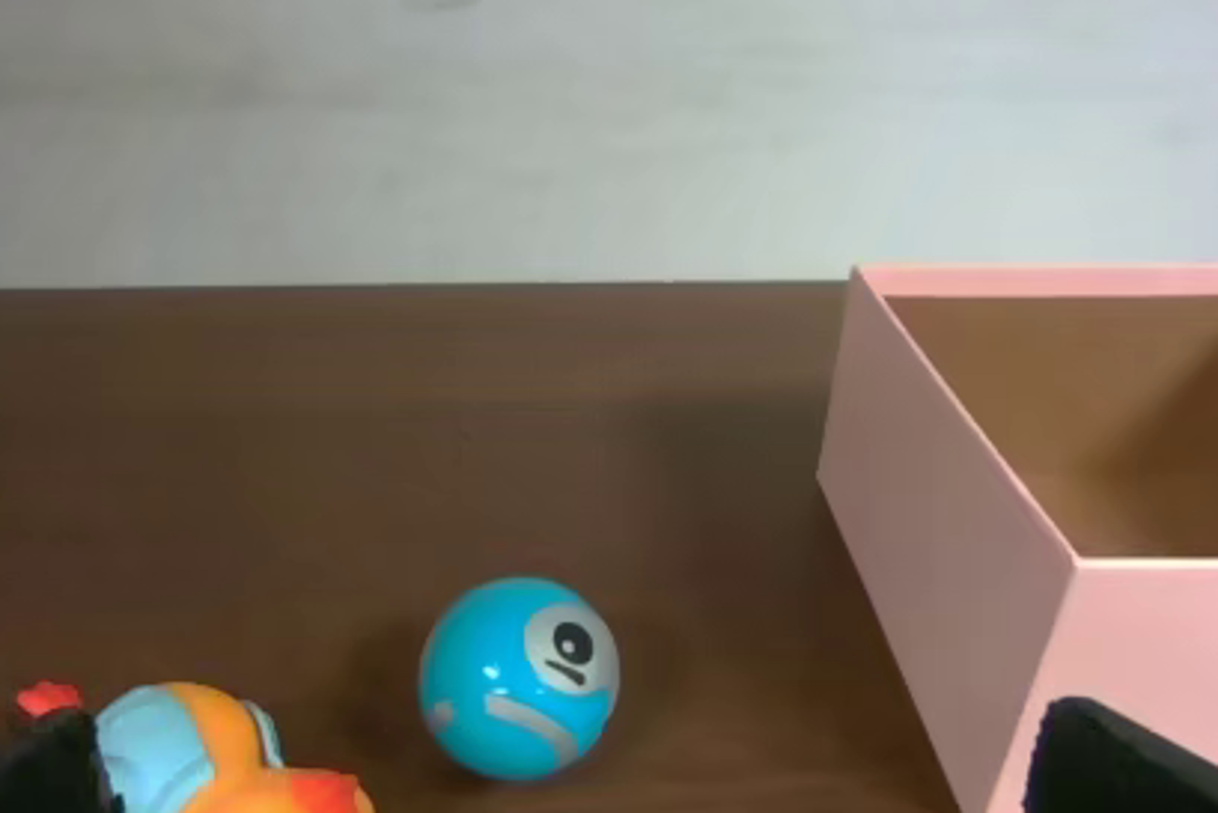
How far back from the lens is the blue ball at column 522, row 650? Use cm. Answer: I'd say 26.2cm.
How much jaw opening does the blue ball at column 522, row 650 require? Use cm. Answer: 5.5cm
